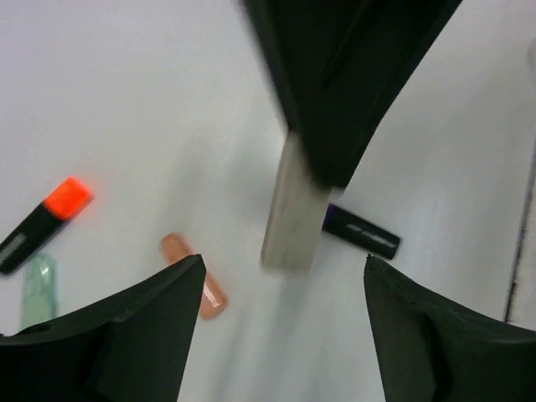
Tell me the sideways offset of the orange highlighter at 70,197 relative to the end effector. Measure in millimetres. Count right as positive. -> -201
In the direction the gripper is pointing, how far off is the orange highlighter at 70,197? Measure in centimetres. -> 14.7
